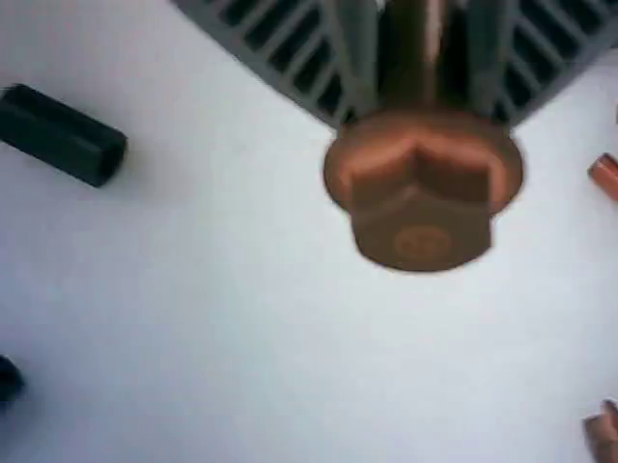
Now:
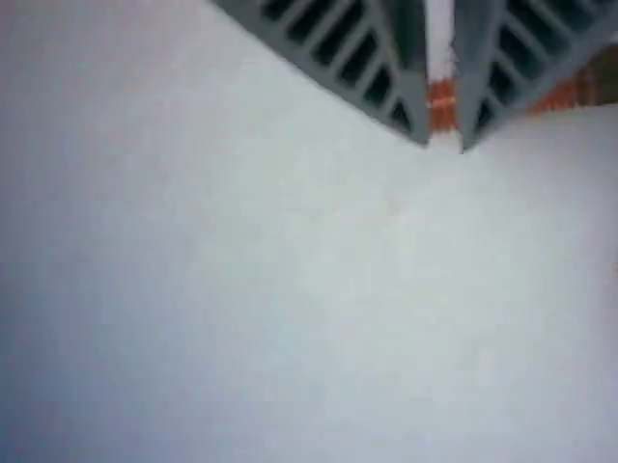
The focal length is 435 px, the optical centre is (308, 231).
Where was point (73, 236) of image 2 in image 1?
[131, 255]
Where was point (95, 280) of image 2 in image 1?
[151, 288]
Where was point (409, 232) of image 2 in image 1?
[361, 268]
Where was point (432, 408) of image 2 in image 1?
[357, 378]
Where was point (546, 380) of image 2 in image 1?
[424, 367]
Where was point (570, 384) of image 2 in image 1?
[437, 370]
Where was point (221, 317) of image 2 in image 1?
[236, 319]
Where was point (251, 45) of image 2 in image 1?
[256, 88]
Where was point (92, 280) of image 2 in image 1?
[149, 288]
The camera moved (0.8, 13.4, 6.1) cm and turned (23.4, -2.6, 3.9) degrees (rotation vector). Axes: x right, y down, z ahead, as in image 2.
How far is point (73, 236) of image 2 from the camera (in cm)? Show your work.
Match in image 1: (131, 255)
Lens distortion: small
Corrected for the turn = (131, 255) rotated by (-23.4, 2.6, -3.9) degrees = (143, 459)
Shift in y = 459 − 236 = 223 px
Pixels from centre = 459 − 231 = 228 px
Depth = (focal length × move down − pixels from centre × move ahead) / shift = (435 × 13.4 − 228 × 6.1) / 223 = (5829 − 1390.8) / 223 = 4438.2 / 223 = 19.9 cm
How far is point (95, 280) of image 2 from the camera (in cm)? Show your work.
Match in image 1: (151, 288)
Lens distortion: small
Corrected for the turn = (151, 288) rotated by (-23.4, 2.6, -3.9) degrees = (162, 500)
Shift in y = 500 − 280 = 220 px
Pixels from centre = 500 − 231 = 269 px
Depth = (focal length × move down − pixels from centre × move ahead) / shift = (435 × 13.4 − 269 × 6.1) / 220 = (5829 − 1640.9) / 220 = 4188.1 / 220 = 19.0 cm
